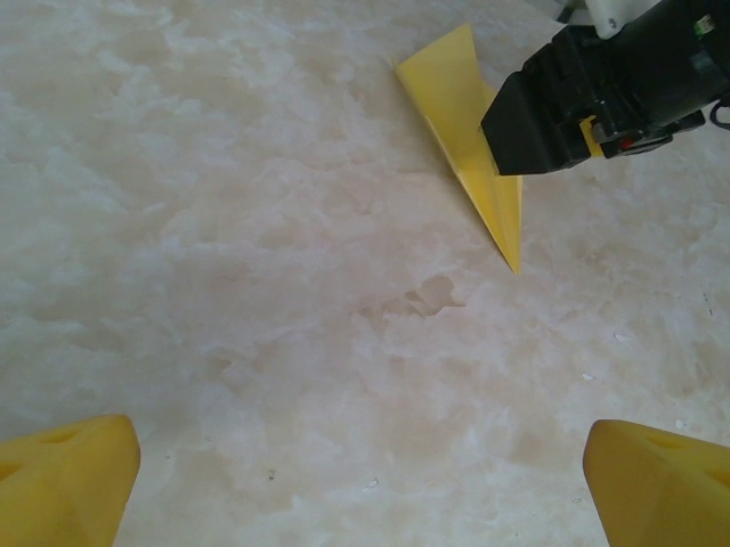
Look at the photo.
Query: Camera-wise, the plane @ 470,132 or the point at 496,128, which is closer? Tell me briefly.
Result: The point at 496,128 is nearer.
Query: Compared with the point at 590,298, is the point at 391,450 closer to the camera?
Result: yes
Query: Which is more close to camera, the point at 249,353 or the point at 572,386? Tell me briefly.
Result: The nearer one is the point at 249,353.
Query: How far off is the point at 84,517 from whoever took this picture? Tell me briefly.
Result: The point at 84,517 sits about 78 millimeters away.
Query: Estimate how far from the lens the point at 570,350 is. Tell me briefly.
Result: Estimated at 329 millimeters.
